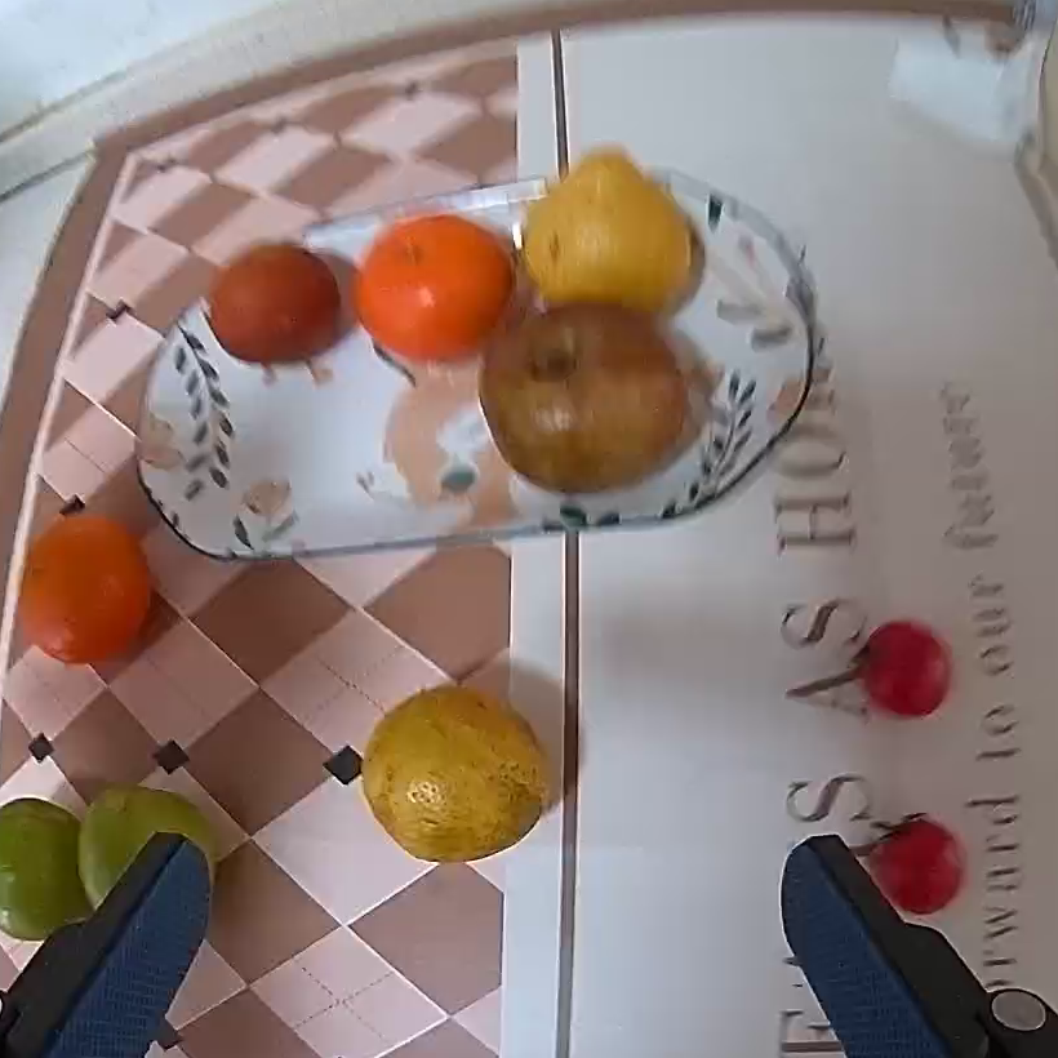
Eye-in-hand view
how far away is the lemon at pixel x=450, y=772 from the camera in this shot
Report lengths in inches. Roughly 8.7 in.
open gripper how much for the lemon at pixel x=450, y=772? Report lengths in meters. Roughly 0.052 m.
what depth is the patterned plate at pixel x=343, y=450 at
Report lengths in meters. Roughly 0.309 m.
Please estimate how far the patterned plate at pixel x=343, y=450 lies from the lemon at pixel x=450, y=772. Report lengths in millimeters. Roughly 150 mm.
